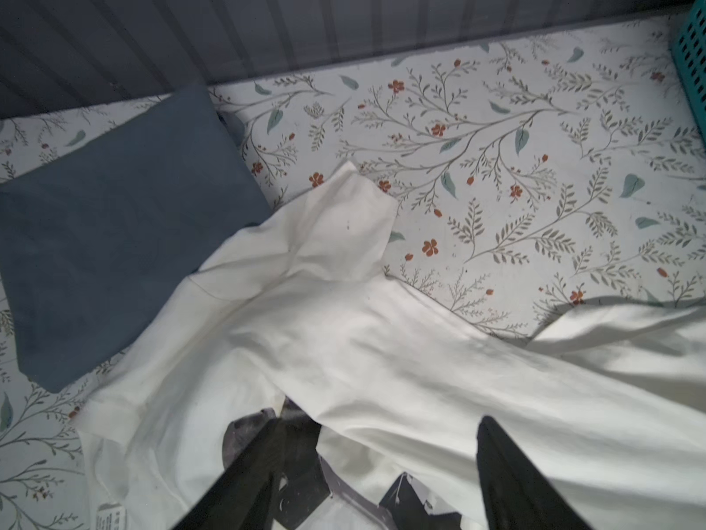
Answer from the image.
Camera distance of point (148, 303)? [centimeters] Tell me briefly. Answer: Point (148, 303) appears at a camera distance of 28.8 centimeters.
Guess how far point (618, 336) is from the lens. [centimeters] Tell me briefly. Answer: In camera coordinates, point (618, 336) has a depth of 24.1 centimeters.
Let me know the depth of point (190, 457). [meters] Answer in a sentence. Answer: Seen from the camera, point (190, 457) lies at a depth of 0.229 meters.
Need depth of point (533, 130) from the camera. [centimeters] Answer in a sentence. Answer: Relative to the camera, point (533, 130) sits at a depth of 31.3 centimeters.
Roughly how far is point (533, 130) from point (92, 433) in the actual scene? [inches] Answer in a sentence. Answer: Measured point to point, point (533, 130) and point (92, 433) are 20.2 inches apart.
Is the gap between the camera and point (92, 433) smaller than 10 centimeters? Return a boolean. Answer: False
